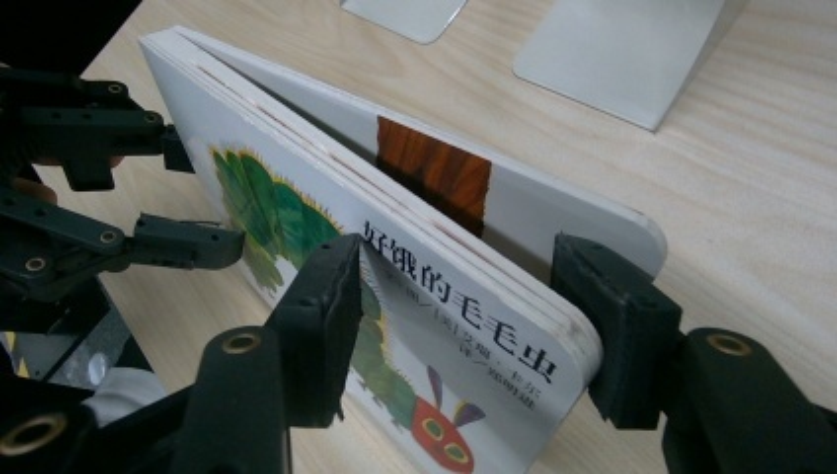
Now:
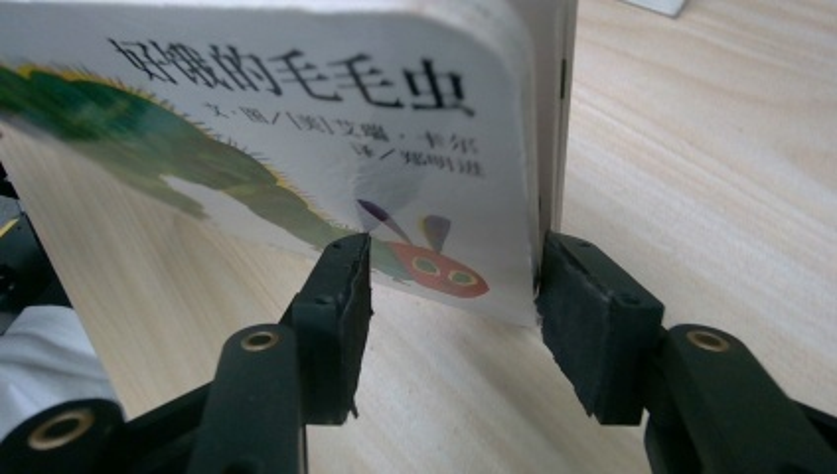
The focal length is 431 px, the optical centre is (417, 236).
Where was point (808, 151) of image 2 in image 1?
[765, 262]
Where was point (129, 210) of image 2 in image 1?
[197, 299]
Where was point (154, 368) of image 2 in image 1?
hidden
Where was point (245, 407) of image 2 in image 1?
on the gripper
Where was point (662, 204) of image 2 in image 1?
hidden
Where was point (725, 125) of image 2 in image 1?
[697, 236]
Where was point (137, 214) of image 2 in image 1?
[204, 303]
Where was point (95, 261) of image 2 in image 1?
[174, 345]
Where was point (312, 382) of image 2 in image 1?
on the gripper
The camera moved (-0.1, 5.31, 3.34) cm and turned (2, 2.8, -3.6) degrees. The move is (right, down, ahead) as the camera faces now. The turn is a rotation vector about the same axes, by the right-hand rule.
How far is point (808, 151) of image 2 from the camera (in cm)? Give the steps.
Same point in image 1: (765, 262)
Lens distortion: small
Without the rotation = (765, 262) rotated by (-2, -2.8, 3.6) degrees = (730, 296)
Shift in y = 296 − 151 = 145 px
Pixels from centre = 296 − 236 = 60 px
Depth = (focal length × move down − pixels from centre × move ahead) ÷ shift = (431 × 5.31 − 60 × 3.34) ÷ 145 = (2288.61 − 200.4) ÷ 145 = 2088.21 ÷ 145 = 14.4 cm
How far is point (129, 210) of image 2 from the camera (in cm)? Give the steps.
Same point in image 1: (197, 299)
Lens distortion: small
Without the rotation = (197, 299) rotated by (-2, -2.8, 3.6) degrees = (164, 301)
Shift in y = 301 − 210 = 91 px
Pixels from centre = 301 − 236 = 65 px
Depth = (focal length × move down − pixels from centre × move ahead) ÷ shift = (431 × 5.31 − 65 × 3.34) ÷ 91 = (2288.61 − 217.1) ÷ 91 = 2071.51 ÷ 91 = 22.8 cm
